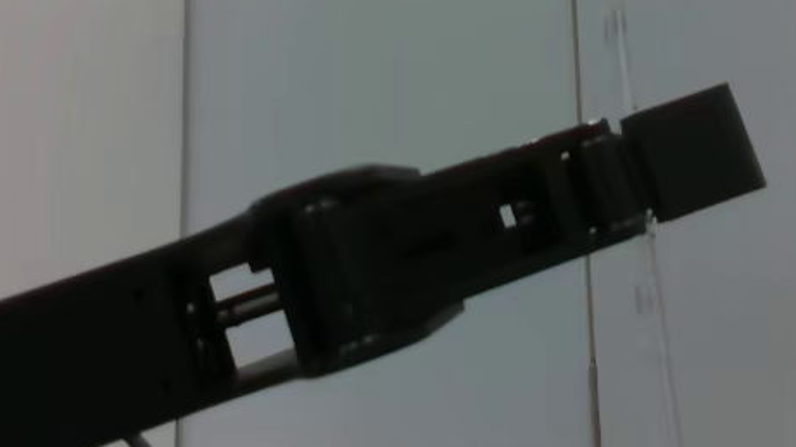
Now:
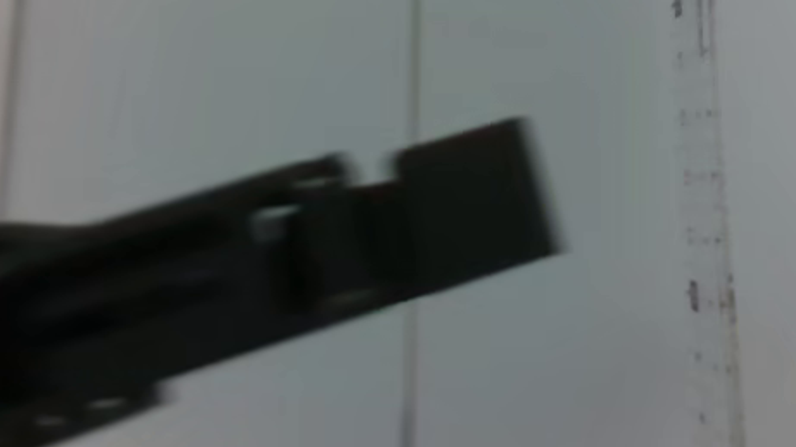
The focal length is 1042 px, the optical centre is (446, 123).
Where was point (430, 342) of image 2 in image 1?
[620, 304]
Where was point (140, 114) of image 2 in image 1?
[321, 99]
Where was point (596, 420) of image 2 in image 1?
out of view
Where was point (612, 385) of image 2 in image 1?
out of view
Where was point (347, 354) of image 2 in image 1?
[537, 318]
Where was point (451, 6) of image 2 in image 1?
out of view
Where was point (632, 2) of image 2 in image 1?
out of view
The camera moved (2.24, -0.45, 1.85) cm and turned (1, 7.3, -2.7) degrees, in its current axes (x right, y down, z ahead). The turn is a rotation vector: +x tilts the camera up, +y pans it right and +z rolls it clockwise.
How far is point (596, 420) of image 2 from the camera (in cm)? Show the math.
In image 1: out of view, so can't triangulate
Estimated depth ≈ 44.5 cm
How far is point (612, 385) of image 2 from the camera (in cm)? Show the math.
In image 1: out of view, so can't triangulate
Estimated depth ≈ 44.2 cm
